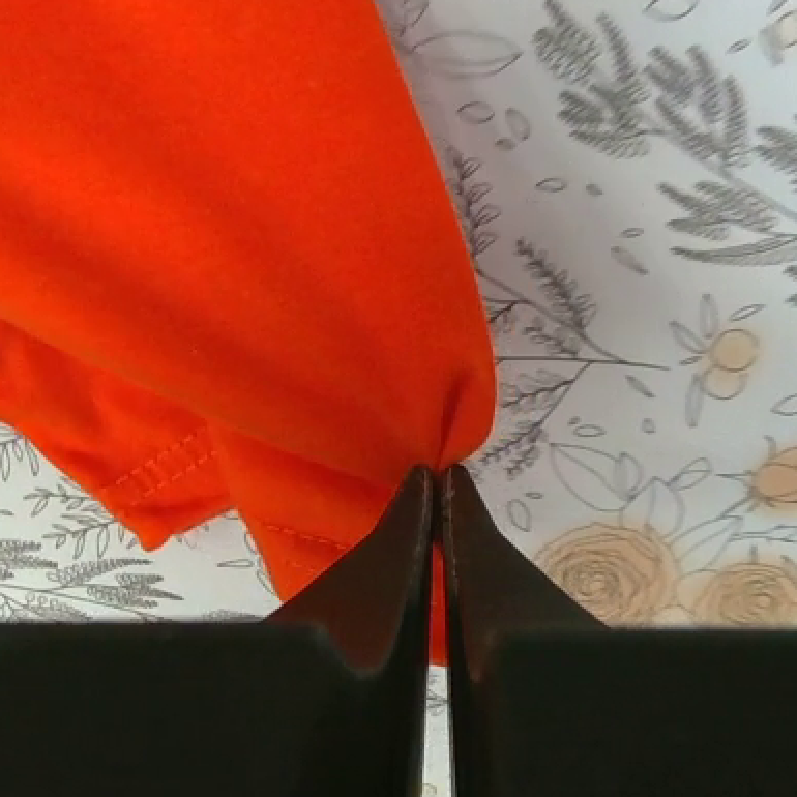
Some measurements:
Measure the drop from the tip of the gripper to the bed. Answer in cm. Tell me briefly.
The tips are 4.4 cm up.

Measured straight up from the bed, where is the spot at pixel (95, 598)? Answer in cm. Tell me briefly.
Its height is 0.0 cm.

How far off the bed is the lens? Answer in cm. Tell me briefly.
It's 17.1 cm up.

